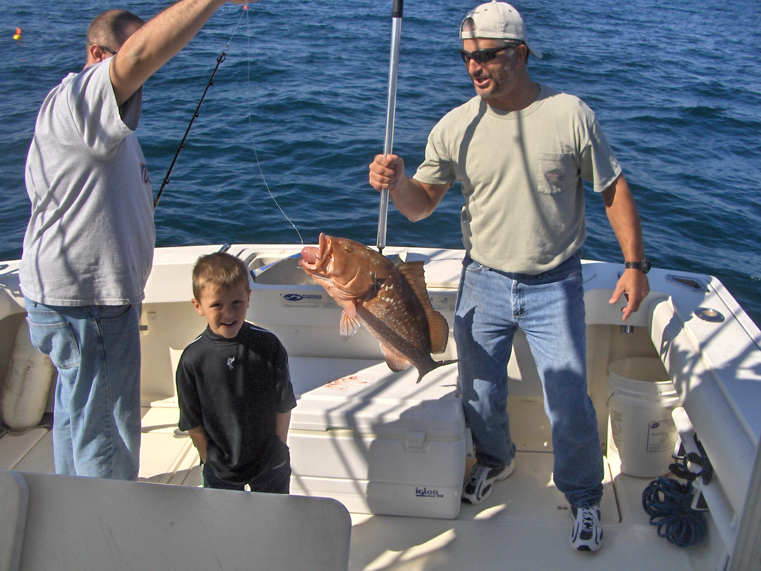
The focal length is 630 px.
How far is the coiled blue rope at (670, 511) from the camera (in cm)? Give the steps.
Edge pixels: (660, 476), (687, 546)
True size ≈ 31.2 cm
Apparent size = √((687 − 660)² + (546 − 476)²) = 75 px
Distance = focal length × true size / apparent size = 630 × 31.2 / 75 = 262.1 cm
